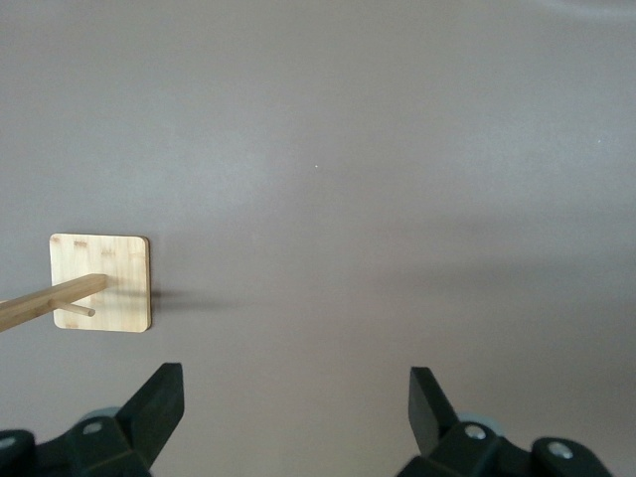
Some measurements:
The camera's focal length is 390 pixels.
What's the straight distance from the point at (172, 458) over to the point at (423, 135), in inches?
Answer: 27.4
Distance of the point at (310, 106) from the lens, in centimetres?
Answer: 59.5
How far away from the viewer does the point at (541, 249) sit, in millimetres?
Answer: 609
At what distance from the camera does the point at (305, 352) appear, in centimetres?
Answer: 64.2
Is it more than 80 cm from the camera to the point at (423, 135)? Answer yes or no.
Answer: No
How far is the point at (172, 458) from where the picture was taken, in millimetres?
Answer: 676
